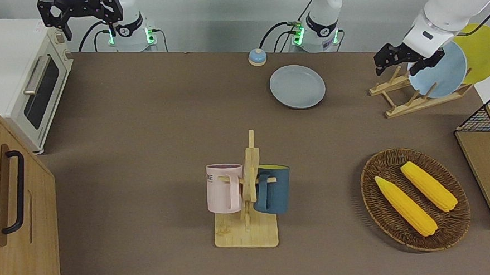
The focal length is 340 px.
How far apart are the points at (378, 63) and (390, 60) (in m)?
0.03
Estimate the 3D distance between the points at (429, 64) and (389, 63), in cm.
10.9
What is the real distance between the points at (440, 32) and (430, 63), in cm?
17.2
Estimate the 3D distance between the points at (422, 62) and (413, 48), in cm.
14.8
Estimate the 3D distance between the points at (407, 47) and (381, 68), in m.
0.09
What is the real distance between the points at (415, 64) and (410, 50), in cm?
12.2
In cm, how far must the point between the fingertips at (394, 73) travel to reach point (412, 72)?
4.5
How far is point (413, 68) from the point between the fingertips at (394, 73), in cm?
4.7
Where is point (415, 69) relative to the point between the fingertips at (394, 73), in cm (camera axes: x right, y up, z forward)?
4.4, 0.8, -1.7
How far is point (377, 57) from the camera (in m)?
0.84
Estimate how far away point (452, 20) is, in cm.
66.1
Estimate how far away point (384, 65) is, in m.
0.84
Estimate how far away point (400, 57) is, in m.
0.81
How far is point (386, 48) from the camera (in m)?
0.80
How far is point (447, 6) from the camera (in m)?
0.64
